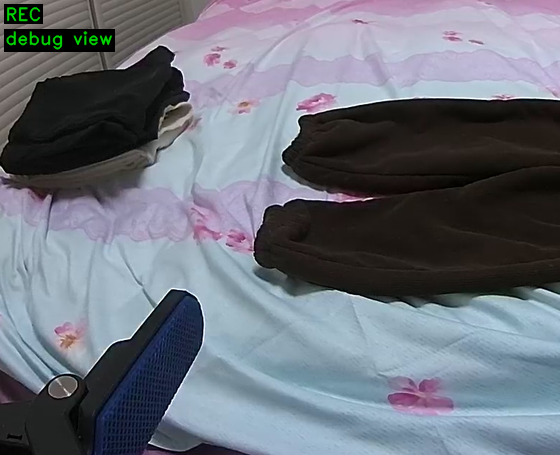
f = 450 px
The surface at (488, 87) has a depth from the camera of 25 inches.
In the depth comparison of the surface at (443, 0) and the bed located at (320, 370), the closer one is the bed located at (320, 370).
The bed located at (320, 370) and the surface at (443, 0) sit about 47 inches from each other.
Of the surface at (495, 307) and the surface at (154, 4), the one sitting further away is the surface at (154, 4).
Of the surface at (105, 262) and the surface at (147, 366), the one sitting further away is the surface at (105, 262).
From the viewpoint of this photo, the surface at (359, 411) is 12 inches away.
